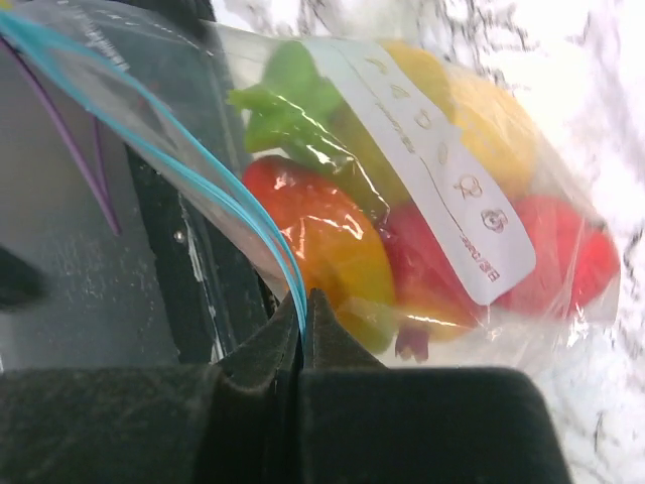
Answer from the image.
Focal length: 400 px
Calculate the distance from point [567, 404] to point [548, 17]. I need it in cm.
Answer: 24.1
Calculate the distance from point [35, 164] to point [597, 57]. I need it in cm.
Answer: 61.1
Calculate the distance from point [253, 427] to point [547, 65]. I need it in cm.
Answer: 27.6
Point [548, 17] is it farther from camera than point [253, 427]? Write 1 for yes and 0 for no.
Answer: 1
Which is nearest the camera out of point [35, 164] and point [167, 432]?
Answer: point [167, 432]
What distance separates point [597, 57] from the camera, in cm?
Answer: 23.0
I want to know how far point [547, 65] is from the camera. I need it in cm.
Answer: 24.2
